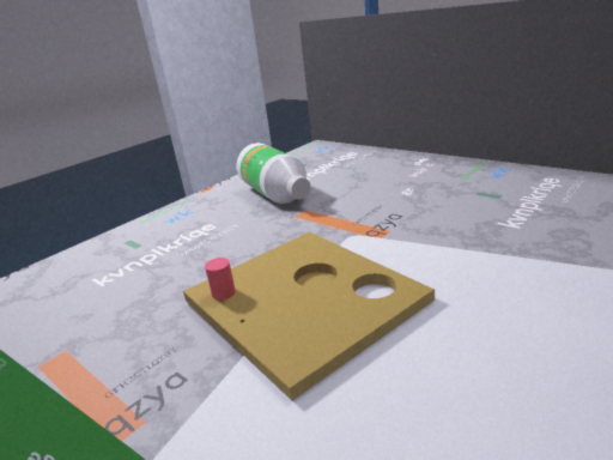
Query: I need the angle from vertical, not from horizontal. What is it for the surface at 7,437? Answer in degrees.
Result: approximately 29°
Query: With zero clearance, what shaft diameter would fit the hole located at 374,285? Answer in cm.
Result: approximately 4.0 cm
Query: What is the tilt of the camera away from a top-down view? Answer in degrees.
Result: approximately 64°
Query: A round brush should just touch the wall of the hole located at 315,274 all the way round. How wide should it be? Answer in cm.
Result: approximately 4.3 cm
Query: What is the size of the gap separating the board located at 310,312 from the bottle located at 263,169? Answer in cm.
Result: approximately 8.8 cm
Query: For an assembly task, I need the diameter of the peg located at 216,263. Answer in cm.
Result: approximately 2.3 cm
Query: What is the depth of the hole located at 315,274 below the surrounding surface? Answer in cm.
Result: approximately 1.1 cm
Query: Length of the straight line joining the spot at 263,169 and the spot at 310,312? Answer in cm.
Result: approximately 28.7 cm
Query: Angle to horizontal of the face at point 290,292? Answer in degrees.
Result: approximately 0°
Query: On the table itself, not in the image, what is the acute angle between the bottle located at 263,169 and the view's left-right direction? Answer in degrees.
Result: approximately 60°
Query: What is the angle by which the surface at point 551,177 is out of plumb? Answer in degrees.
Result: approximately 90°
